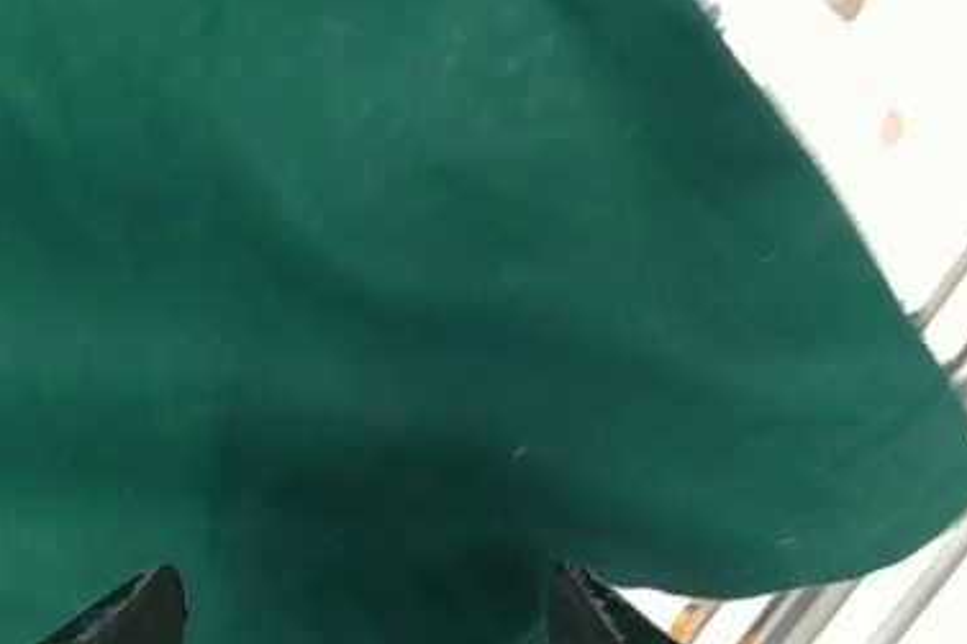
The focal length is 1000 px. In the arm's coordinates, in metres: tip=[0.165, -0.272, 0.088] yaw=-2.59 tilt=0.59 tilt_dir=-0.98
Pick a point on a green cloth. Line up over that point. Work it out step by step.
Green cloth: pixel (255, 188)
Going straight down, the gripper lands at: (375, 525)
Error right in the picture ≈ -0.018 m
Error up in the picture ≈ 0.055 m
Picture right, in the arm's axes = (cos(yaw), sin(yaw)) = (cos(-2.59), sin(-2.59)) = (-0.852, -0.524)
Picture up, in the arm's axes = (-sin(yaw), cos(yaw)) = (0.524, -0.852)
Move = error right · picture right + error up · picture up = -0.018 · (-0.852, -0.524) + 0.055 · (0.524, -0.852) = (0.044, -0.037) m
Goal = tip + move = (0.165, -0.272) + (0.044, -0.037) = (0.209, -0.309) m
Length of the move = √(0.044² + (-0.037)²) = 0.057 m
Lined up to begin with (within 0.02 m)? 0.057 ≥ 0.02, so no
